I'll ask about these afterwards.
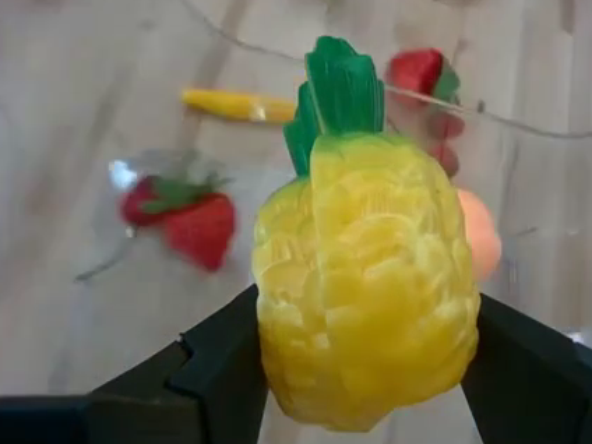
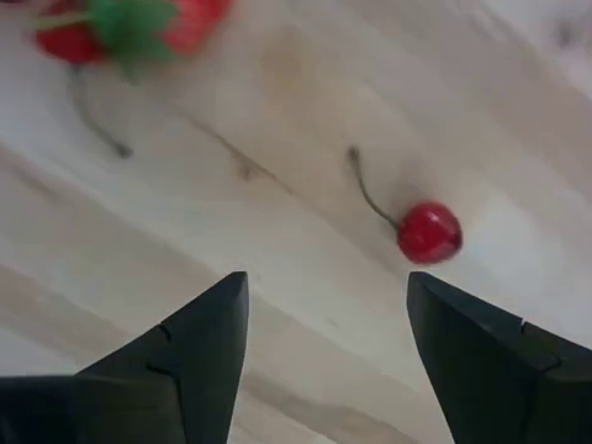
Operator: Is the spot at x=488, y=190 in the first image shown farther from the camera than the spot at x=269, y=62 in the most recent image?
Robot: yes
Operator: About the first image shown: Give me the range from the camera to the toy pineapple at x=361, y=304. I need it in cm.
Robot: 7.0
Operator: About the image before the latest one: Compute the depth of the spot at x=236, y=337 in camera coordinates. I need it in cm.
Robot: 7.8
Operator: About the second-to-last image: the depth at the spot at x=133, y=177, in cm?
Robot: 22.2
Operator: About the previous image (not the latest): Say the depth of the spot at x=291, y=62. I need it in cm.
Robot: 25.9
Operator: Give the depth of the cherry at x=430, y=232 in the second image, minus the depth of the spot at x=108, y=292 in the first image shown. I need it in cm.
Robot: -6.7
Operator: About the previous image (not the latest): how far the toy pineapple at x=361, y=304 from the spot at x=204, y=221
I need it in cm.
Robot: 14.2
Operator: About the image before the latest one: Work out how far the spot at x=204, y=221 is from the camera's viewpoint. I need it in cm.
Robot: 20.3
